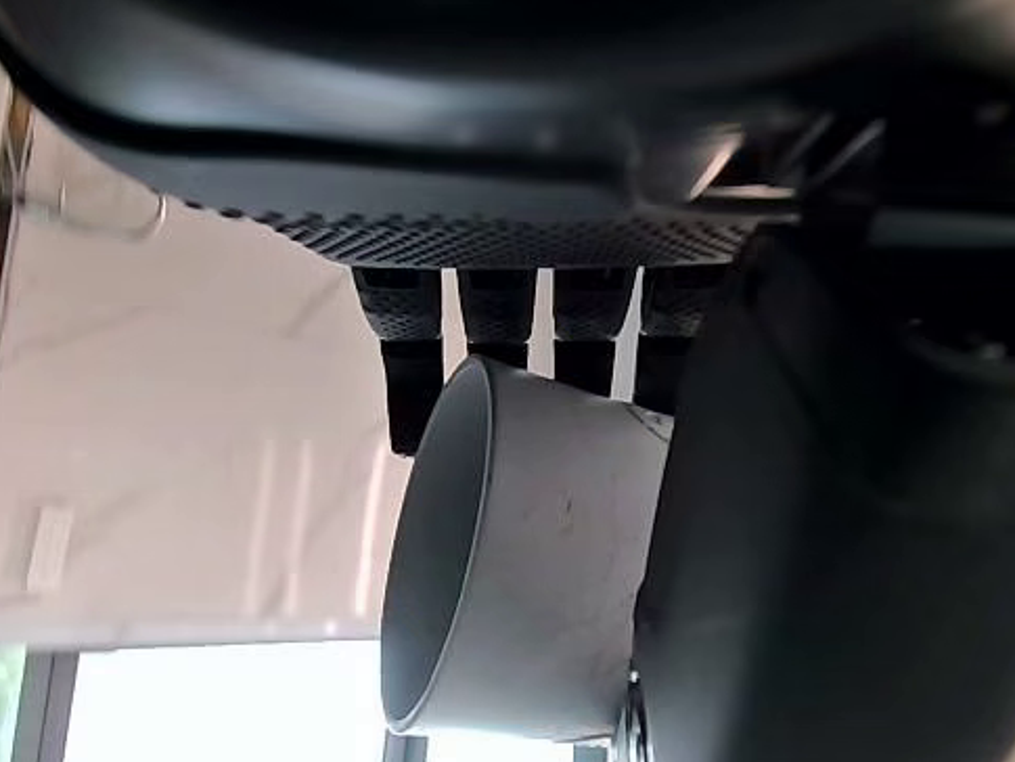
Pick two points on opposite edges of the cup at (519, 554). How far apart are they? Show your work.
Real size ~ 6.3 cm
Opposite edges: (487, 731), (551, 381)
Size in the image = sqrt((551 - 487)**2 + (731 - 381)**2) = 356 px
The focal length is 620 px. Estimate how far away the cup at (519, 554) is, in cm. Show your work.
Distance from the camera = focal length * real size / size in the image = 620 * 6.3 / 356 = 11.0 cm
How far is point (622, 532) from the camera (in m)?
0.107
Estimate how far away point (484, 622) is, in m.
0.101
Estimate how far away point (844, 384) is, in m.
0.047
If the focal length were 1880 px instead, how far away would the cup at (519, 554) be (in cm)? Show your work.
Distance from the camera = focal length * real size / size in the image = 1880 * 6.3 / 356 = 33.3 cm
